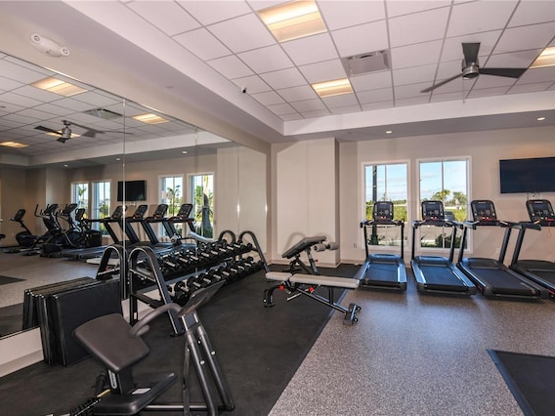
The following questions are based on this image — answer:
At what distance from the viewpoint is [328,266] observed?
6.64 meters

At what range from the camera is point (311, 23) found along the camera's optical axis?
3.12 m

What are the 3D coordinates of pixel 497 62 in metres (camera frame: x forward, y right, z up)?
(3.79, 2.97, 1.97)

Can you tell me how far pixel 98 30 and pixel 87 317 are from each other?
269 centimetres

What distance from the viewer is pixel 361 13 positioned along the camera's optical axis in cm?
289

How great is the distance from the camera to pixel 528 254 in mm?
5740

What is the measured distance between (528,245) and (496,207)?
943 mm

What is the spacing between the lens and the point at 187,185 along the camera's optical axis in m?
5.07

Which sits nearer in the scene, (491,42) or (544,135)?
(491,42)

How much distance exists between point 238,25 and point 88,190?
2.55 metres

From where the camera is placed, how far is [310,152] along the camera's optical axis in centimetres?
691

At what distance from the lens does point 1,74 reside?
2.50 m

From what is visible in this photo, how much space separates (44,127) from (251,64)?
250 centimetres

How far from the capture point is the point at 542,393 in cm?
204

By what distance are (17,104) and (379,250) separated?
6643mm

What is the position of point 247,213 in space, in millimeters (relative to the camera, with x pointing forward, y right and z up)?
(6668, -688, -124)

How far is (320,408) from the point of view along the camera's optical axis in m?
1.97

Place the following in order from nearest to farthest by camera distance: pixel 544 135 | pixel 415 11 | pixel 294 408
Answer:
1. pixel 294 408
2. pixel 415 11
3. pixel 544 135

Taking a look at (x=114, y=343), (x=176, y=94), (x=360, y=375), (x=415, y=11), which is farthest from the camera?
(x=176, y=94)

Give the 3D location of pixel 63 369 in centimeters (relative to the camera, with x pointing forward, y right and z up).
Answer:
(253, -187, -141)

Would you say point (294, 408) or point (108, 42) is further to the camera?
point (108, 42)

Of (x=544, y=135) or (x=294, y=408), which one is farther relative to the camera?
(x=544, y=135)

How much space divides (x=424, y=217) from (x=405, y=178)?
1413 mm
